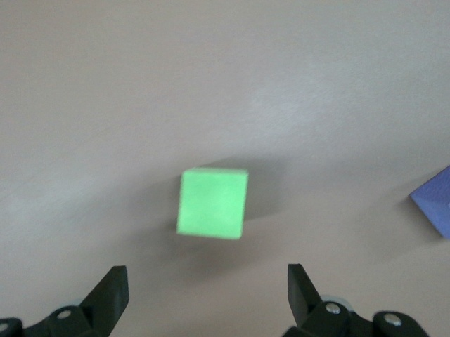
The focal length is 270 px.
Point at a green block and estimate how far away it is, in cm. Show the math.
Pixel: (212, 203)
Opposite edges: (179, 199), (244, 205)
Size in the image = √((244 - 179)² + (205 - 199)²) = 65 px
True size ≈ 6.0 cm
Distance = focal length · true size / size in the image = 270 · 6.0 / 65 = 24.9 cm
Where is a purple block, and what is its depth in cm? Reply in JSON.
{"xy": [435, 203], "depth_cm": 25.9}
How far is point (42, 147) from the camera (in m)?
0.31
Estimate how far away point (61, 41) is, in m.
0.30
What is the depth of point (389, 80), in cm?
28.8
